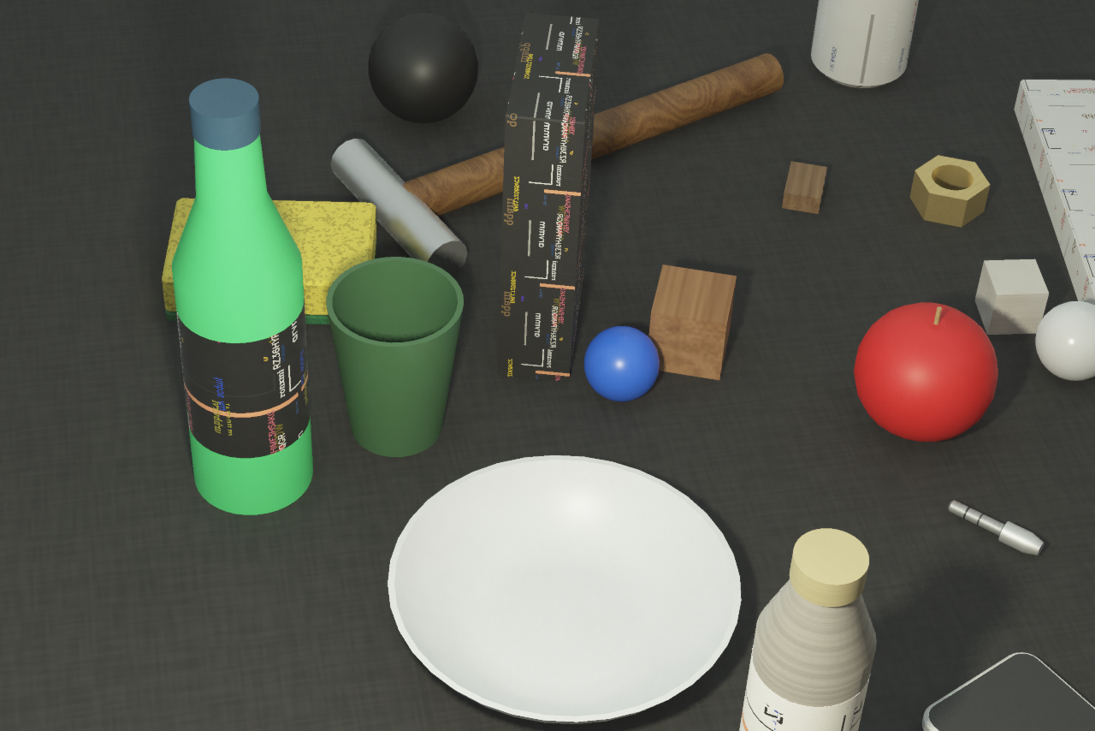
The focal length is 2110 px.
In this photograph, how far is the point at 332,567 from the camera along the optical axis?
1027mm

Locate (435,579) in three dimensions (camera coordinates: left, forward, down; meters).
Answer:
(0.053, 1.003, 0.101)

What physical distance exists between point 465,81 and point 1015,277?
346 mm

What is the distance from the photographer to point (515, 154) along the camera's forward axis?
103.1 cm

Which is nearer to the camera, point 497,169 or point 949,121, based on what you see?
point 497,169

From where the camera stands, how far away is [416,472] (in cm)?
107.6

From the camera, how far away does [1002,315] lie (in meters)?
1.16

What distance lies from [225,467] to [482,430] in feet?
0.47

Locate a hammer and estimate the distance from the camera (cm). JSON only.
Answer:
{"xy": [483, 172], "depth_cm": 122.5}

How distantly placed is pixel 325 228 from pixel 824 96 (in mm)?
354

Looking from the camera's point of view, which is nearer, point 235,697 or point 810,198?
point 235,697

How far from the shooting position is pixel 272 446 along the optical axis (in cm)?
102.2

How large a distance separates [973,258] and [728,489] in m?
0.25

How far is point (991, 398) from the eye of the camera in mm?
1086

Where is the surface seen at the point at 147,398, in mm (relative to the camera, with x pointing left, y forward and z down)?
(210, 1109, 17)

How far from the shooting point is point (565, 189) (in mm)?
1042

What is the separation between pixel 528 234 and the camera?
1064mm

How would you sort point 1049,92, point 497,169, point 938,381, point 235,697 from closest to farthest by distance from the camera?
point 235,697 → point 938,381 → point 497,169 → point 1049,92
